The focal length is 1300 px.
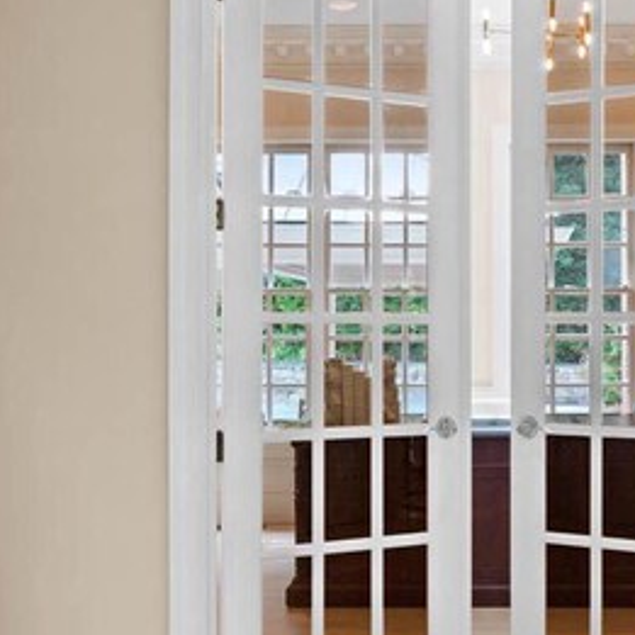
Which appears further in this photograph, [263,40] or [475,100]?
[475,100]

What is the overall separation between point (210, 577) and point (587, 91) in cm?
170

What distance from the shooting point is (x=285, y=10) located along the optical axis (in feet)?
11.9

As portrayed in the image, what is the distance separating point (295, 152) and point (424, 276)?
52cm

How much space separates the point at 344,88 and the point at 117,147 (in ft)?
2.17

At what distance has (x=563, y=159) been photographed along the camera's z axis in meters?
3.70

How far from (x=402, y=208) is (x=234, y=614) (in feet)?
4.04

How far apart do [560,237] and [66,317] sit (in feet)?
4.55

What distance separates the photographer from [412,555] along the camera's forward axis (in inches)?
149

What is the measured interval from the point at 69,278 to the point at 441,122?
3.77 feet

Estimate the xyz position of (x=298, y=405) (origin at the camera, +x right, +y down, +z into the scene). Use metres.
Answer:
(-0.05, 0.24, 3.64)

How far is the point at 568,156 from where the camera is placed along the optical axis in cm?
369

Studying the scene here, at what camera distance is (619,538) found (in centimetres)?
361

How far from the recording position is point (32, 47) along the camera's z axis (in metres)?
3.49

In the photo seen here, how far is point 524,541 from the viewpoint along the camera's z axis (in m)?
3.78

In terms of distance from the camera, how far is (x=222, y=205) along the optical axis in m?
3.51

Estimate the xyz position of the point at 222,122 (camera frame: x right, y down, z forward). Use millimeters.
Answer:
(-246, -517, 3518)

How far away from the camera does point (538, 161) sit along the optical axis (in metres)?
3.72

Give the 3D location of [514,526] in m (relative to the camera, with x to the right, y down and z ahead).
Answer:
(0.58, 0.62, 3.81)

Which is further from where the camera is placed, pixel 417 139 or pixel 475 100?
pixel 475 100
